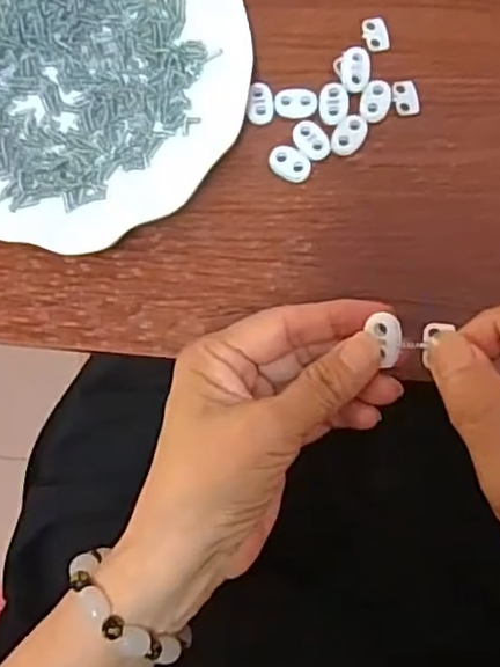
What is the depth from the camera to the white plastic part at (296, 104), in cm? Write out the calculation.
Edges: (274, 104), (318, 104)
Physical size across the line of sight ≈ 2.3 cm
Size in pixels = 318 − 274 = 44 px
Focal length ≈ 710 px
Depth = focal length × physical size / size in pixels = 710 × 2.3 / 44 = 37.1 cm
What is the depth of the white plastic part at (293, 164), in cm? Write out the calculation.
Edges: (270, 151), (309, 176)
Physical size across the line of sight ≈ 2.4 cm
Size in pixels = √((309 − 270)² + (176 − 151)²) = 46 px
Depth = focal length × physical size / size in pixels = 710 × 2.4 / 46 = 37.0 cm
